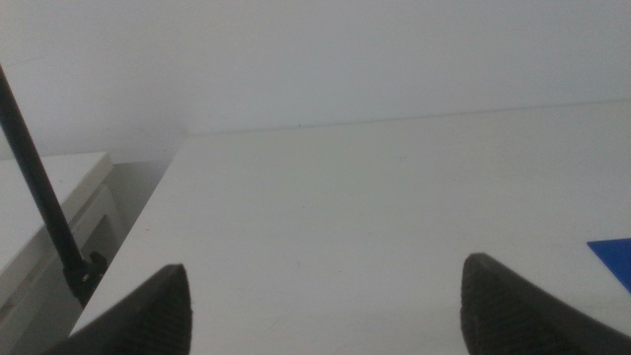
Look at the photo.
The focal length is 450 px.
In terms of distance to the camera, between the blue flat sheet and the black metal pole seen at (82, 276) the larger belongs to the black metal pole.
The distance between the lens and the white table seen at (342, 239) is 0.406 meters.
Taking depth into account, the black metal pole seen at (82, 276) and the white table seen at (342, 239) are 0.267 meters apart.
